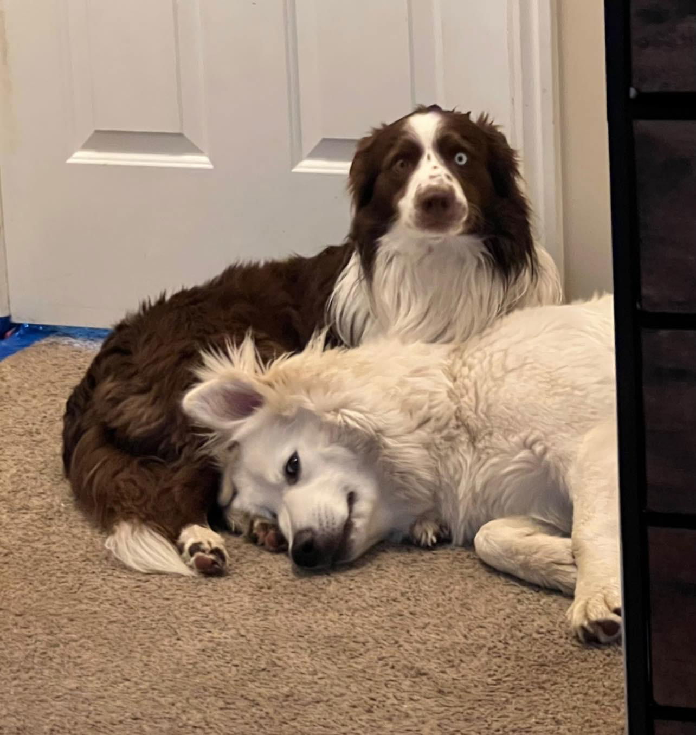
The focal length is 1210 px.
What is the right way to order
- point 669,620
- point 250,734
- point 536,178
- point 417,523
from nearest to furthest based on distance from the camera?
point 669,620
point 250,734
point 417,523
point 536,178

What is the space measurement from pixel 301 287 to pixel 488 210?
43 cm

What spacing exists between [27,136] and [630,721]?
7.47ft

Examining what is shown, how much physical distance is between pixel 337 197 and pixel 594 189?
57 cm

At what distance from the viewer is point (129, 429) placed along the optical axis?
212 cm

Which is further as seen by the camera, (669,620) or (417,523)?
(417,523)

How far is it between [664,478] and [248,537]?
1.16 meters

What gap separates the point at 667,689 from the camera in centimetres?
109

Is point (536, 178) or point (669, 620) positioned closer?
point (669, 620)

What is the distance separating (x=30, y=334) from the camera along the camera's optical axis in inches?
122

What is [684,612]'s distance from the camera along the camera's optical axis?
106 cm

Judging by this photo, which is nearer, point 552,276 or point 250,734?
point 250,734

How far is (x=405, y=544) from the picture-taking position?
205cm

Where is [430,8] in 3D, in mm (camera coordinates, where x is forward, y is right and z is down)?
(2527, 173, -752)

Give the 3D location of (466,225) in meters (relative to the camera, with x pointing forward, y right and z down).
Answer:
(2.11, 0.21, -0.25)

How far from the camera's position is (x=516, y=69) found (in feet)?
8.16

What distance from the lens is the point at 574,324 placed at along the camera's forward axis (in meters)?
2.05

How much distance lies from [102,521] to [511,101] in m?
1.20

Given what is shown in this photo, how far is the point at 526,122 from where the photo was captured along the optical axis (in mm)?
2512

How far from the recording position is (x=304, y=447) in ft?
6.59

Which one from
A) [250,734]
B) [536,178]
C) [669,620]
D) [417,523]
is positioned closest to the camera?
[669,620]

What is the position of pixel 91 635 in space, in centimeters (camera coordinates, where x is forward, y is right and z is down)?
(176, -37, 39)

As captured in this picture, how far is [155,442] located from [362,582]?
0.47m
